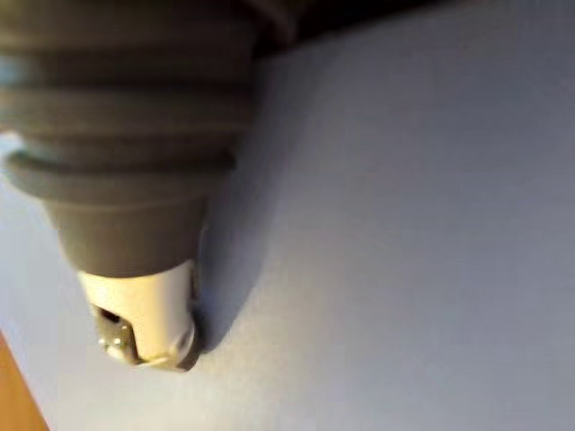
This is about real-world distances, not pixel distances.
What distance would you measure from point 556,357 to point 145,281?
0.445ft

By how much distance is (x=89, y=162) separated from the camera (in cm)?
5.9

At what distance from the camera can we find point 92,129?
57 mm

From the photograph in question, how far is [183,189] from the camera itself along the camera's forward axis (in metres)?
0.067

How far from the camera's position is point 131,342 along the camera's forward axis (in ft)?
0.271

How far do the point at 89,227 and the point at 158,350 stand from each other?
4.4 cm

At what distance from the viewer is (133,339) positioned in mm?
82

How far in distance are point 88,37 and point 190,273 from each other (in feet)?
0.200

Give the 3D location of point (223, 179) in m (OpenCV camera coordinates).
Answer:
(-0.015, -0.013, 0.073)

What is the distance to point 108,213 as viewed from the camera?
63mm

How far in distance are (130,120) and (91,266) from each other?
0.040 m

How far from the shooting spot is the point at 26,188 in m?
0.061

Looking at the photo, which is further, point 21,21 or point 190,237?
point 190,237

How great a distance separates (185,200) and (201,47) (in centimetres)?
4.3

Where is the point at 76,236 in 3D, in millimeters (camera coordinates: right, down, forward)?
(-51, 2, 68)

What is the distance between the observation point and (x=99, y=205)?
0.061 m

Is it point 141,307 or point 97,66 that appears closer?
point 97,66

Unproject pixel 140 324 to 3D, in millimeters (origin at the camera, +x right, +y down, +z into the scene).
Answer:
(-41, 29, 80)

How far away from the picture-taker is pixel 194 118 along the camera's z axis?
0.071 metres

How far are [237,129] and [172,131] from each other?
16 millimetres
